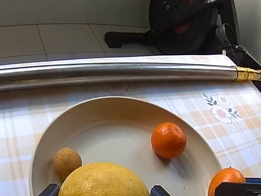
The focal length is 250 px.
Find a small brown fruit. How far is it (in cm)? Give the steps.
Pixel: (67, 162)
Endpoints: (54, 171), (77, 152)
Size in pixels = sqrt((77 - 54)**2 + (171 - 152)**2) = 30 px
Real size ~ 2.6 cm
Depth = focal length * real size / size in pixels = 250 * 2.6 / 30 = 21.7 cm
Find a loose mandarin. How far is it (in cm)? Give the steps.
Pixel: (167, 139)
Endpoints: (160, 123), (175, 157)
Size in pixels = sqrt((175 - 160)**2 + (157 - 123)**2) = 37 px
Real size ~ 3.9 cm
Depth = focal length * real size / size in pixels = 250 * 3.9 / 37 = 26.4 cm
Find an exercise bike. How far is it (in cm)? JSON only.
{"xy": [192, 5], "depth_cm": 94.1}
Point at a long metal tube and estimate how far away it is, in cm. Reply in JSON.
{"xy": [42, 79], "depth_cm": 28.0}
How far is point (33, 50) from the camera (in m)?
1.100
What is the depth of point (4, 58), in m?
1.021
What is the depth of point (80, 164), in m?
0.218
